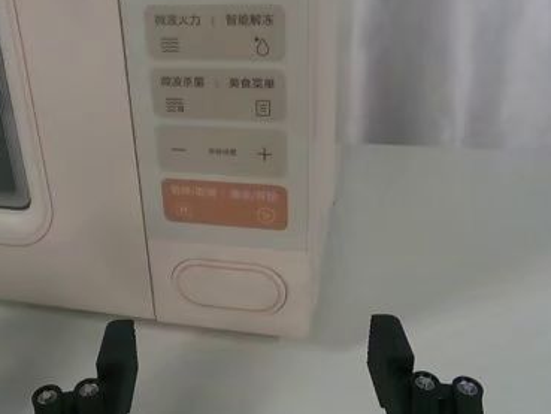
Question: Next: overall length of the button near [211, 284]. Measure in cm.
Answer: Roughly 5.6cm.

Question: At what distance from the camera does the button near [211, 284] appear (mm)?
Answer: Approximately 291mm.

